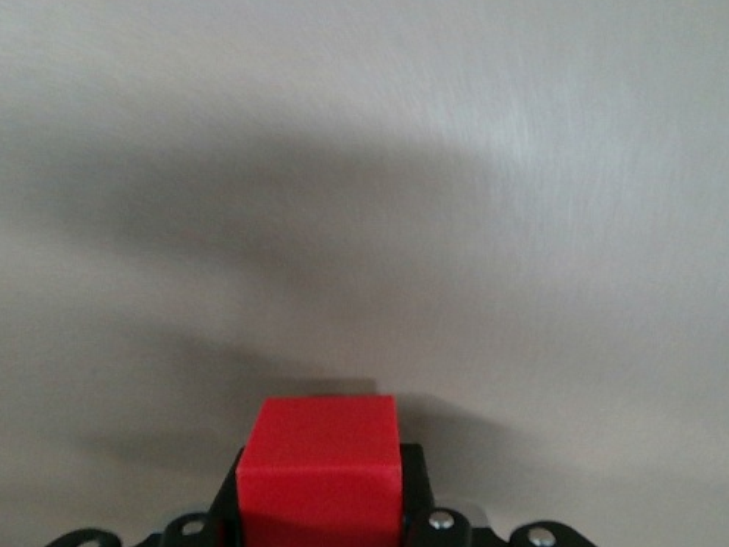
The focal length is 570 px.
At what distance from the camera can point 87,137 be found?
152 millimetres

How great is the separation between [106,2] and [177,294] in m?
0.078

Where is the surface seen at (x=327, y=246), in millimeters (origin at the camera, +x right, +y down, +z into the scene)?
(-10, -7, 155)

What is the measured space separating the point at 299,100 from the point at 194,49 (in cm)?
3.0

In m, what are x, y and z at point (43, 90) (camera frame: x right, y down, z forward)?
(-0.085, -0.049, 0.150)

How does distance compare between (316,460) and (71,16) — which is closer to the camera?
(316,460)

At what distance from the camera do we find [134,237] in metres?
0.157

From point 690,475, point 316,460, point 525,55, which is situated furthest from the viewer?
point 690,475

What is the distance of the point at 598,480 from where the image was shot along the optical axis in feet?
0.544

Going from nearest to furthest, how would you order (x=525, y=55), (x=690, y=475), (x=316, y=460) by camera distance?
(x=316, y=460)
(x=525, y=55)
(x=690, y=475)

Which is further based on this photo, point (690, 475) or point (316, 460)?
point (690, 475)

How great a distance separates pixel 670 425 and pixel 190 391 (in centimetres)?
13.9

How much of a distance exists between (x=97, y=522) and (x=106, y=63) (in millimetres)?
135

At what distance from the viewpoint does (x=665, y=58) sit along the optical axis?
0.142m

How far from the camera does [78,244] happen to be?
15.8 centimetres

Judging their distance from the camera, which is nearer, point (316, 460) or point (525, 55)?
point (316, 460)

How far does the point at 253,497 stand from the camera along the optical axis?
0.120 metres

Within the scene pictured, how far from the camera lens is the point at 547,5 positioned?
14.1 centimetres

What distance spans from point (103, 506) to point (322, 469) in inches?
3.74

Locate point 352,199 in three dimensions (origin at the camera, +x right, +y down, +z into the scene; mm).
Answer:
(-3, -20, 152)

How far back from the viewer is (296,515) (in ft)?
0.394

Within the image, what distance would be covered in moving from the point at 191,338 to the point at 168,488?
0.159 ft

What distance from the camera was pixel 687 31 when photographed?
5.54 inches
